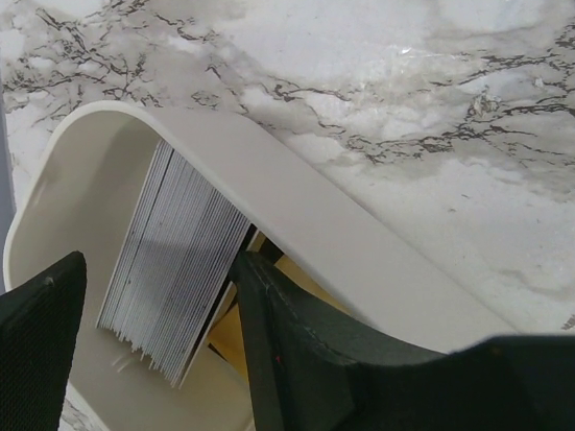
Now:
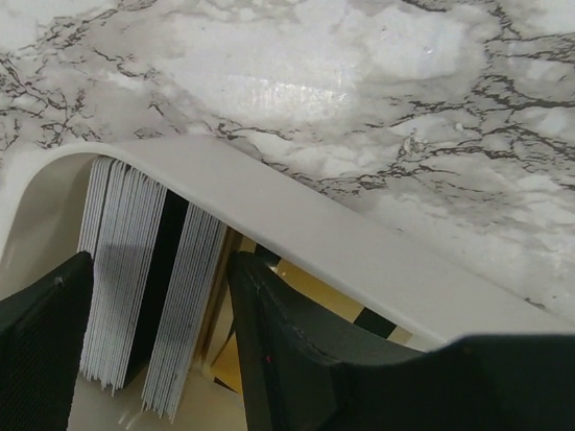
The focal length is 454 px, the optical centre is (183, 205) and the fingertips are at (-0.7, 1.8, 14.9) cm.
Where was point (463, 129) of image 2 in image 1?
[544, 86]
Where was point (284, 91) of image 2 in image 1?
[345, 50]
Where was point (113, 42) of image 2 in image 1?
[174, 6]
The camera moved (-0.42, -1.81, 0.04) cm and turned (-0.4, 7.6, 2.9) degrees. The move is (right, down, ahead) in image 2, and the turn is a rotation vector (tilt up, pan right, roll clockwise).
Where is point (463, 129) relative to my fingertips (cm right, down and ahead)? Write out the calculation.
Same point in image 1: (544, 86)
Lens distortion: small
With the camera's turn undone = (544, 86) rotated by (0.4, -7.6, -2.9) degrees = (449, 78)
Parallax in y = 78 - 129 = -51 px
Pixels from centre = 78 - 205 = -127 px
Depth = (focal length * move down - pixels from centre * move ahead) / parallax = (454 * (-1.81) - (-127) * 0.04) / (-51) = (-821.74 - (-5.08)) / (-51) = -816.66 / (-51) = 16.0 cm
Right of the camera = (x - centre x) * depth / focal length = (463 - 183) * 16.0 / 454 = 9.9 cm
Down from the camera = (y - centre y) * depth / focal length = (129 - 205) * 16.0 / 454 = -2.7 cm
Offset = (right, down, depth) - fingertips = (9.9, -2.7, 16.0) - (-0.7, 1.8, 14.9) = (10.6, -4.5, 1.1) cm
Between the fingers? no
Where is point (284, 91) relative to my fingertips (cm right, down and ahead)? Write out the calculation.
Same point in image 1: (345, 50)
Lens distortion: small
With the camera's turn undone = (345, 50) rotated by (0.4, -7.6, -2.9) degrees = (272, 46)
Parallax in y = 46 - 91 = -45 px
Pixels from centre = 46 - 205 = -159 px
Depth = (focal length * move down - pixels from centre * move ahead) / parallax = (454 * (-1.81) - (-159) * 0.04) / (-45) = (-821.74 - (-6.36)) / (-45) = -815.38 / (-45) = 18.1 cm
Right of the camera = (x - centre x) * depth / focal length = (284 - 183) * 18.1 / 454 = 4.0 cm
Down from the camera = (y - centre y) * depth / focal length = (91 - 205) * 18.1 / 454 = -4.5 cm
Offset = (right, down, depth) - fingertips = (4.0, -4.5, 18.1) - (-0.7, 1.8, 14.9) = (4.7, -6.3, 3.2) cm
Between the fingers? no
